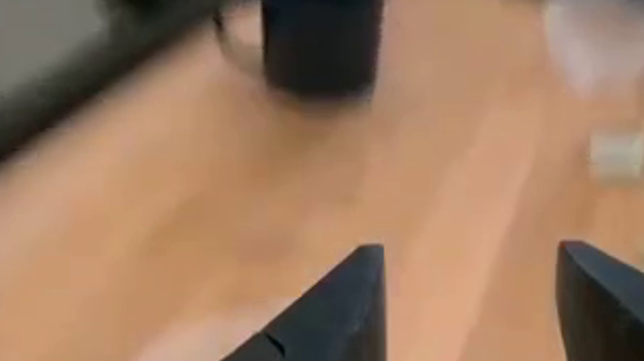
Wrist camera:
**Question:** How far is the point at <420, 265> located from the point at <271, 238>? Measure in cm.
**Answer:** 8.7

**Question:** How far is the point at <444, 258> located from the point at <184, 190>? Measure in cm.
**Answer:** 16.5

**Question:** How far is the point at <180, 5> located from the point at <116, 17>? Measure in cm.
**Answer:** 149.5

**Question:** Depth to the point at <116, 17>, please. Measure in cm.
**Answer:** 197.9

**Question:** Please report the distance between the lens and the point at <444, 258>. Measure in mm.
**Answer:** 384

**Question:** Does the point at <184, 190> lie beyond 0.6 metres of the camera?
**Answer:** no

